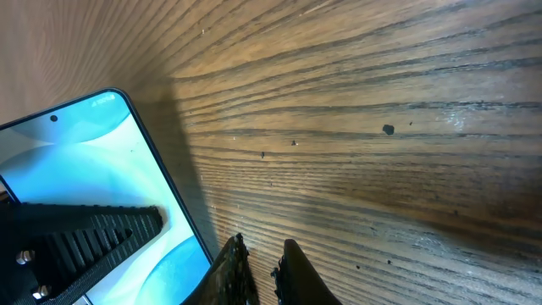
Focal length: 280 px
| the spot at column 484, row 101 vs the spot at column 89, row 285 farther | the spot at column 89, row 285 |
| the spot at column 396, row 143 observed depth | 88 mm |
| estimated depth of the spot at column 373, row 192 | 99 mm |
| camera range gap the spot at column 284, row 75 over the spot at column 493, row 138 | 40 mm |
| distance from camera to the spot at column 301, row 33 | 101 mm |
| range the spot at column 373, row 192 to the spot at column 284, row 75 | 57 mm |
